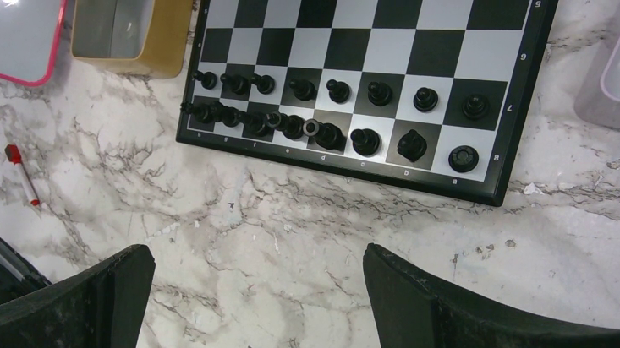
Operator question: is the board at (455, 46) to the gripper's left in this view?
no
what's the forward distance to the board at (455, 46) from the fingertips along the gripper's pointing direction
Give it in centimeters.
~15.6 cm
